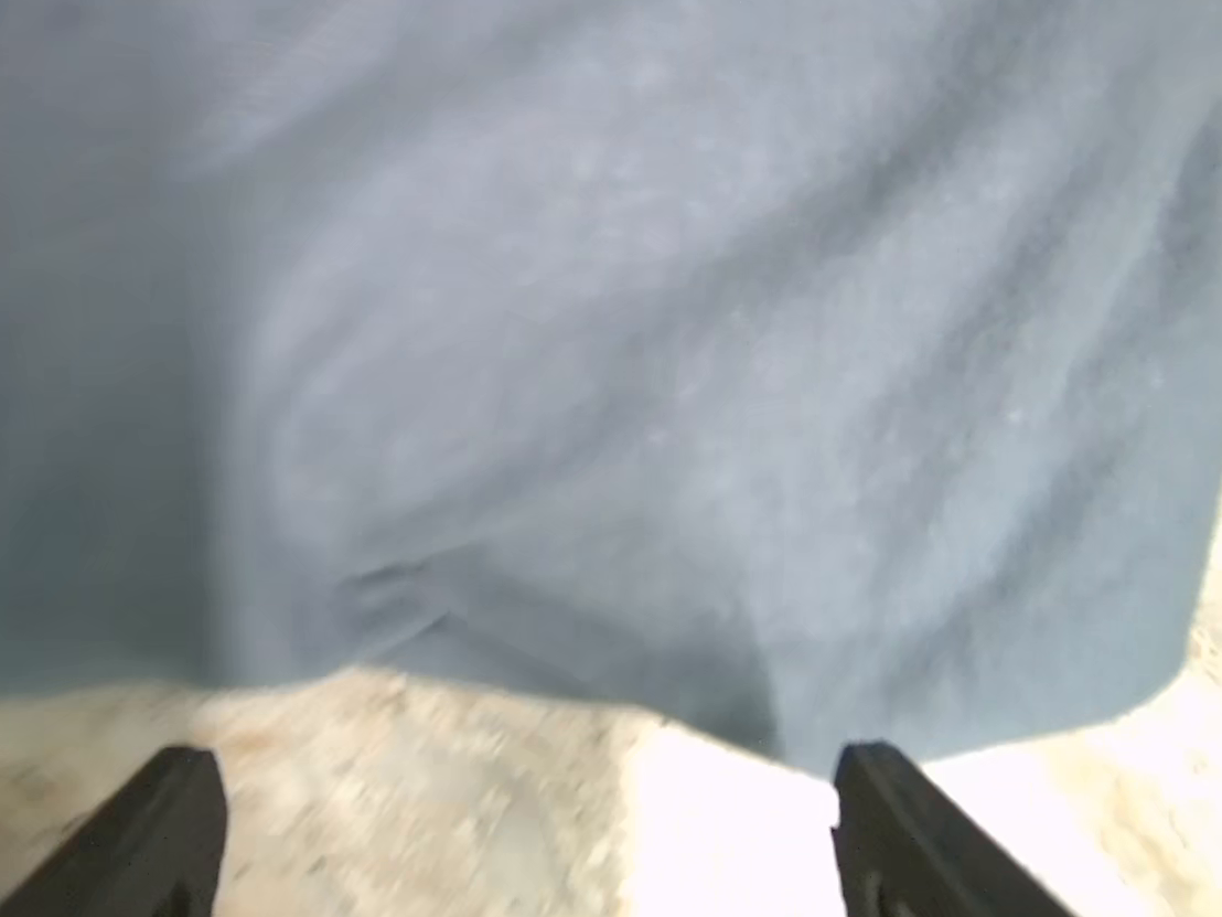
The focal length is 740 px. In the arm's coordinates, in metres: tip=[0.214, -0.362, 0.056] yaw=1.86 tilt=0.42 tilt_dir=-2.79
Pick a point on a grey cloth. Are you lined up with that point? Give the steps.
Grey cloth: pixel (542, 200)
Spot straight below the gripper: (537, 628)
Offset right in the picture ≈ 0.001 m
Offset up in the picture ≈ 0.073 m
Picture right, in the arm's axes = (cos(yaw), sin(yaw)) = (cos(1.86), sin(1.86)) = (-0.285, 0.958)
Picture up, in the arm's axes = (-sin(yaw), cos(yaw)) = (-0.958, -0.285)
Move = offset right * picture right + offset up * picture up = 0.001 * (-0.285, 0.958) + 0.073 * (-0.958, -0.285) = (-0.070, -0.020) m
Target = tip + move = (0.214, -0.362) + (-0.070, -0.020) = (0.144, -0.382) m
Length of the move = sqrt((-0.070)^2 + (-0.020)^2) = 0.073 m
Lined up (within 0.02 m)? 0.073 >= 0.02, so no
